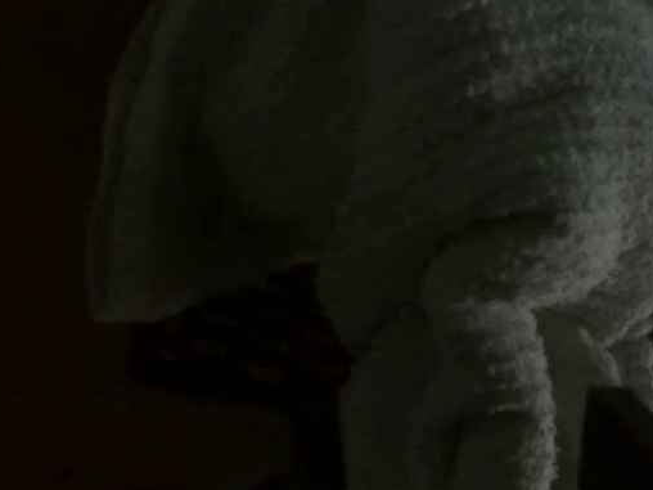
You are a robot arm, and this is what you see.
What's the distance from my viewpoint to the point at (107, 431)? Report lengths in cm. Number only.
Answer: 40.3
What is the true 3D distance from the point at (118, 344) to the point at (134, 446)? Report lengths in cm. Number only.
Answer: 5.3
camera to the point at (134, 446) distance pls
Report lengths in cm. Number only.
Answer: 40.6
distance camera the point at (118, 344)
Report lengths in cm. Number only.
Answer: 38.4
